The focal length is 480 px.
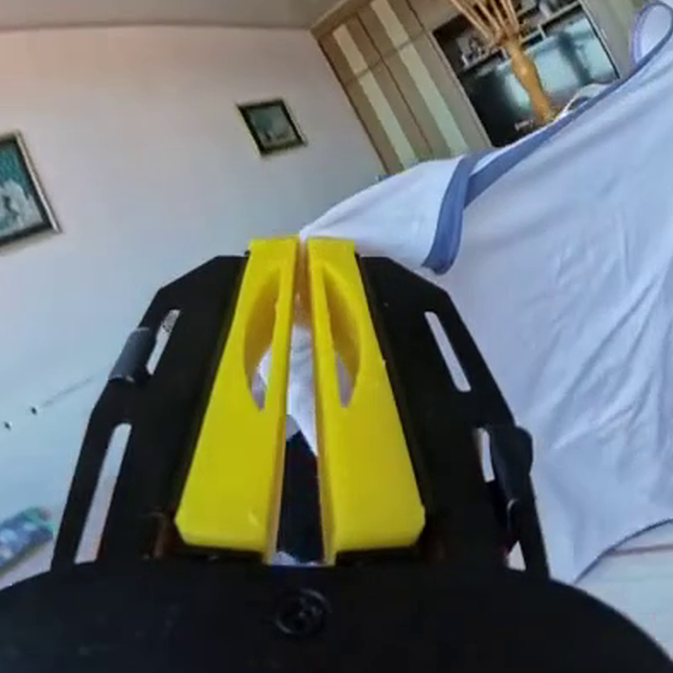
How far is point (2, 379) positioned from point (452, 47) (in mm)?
4138

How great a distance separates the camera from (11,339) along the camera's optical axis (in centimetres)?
203.5

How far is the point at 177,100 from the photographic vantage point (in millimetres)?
2882

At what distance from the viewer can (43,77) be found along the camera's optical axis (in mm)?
2231

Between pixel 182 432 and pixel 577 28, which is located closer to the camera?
pixel 182 432

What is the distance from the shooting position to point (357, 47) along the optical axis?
395.7cm

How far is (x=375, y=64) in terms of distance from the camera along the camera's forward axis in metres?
3.964

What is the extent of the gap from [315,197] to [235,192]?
756 mm

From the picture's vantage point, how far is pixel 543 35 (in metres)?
3.424

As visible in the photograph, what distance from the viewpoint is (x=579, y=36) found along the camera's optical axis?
127.89 inches

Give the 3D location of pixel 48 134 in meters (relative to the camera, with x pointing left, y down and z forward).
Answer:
(1.626, -1.100, 2.245)

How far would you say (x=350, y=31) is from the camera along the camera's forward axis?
391.3 cm

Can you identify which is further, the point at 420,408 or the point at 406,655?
the point at 420,408

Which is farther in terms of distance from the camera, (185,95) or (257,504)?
(185,95)

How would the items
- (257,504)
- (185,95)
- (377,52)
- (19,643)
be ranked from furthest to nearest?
(377,52) > (185,95) > (257,504) > (19,643)

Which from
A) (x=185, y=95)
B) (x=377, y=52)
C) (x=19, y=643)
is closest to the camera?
(x=19, y=643)

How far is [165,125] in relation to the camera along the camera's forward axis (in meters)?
2.792

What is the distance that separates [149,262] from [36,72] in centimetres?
137.0

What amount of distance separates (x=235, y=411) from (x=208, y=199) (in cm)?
312.1

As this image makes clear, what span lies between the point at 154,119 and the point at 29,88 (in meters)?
0.838

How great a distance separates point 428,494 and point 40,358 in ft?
8.306

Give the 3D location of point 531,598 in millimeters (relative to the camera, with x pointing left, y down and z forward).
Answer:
(-25, 34, 55)

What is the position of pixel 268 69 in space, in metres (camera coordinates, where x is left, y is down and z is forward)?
(0.538, -2.190, 3.548)
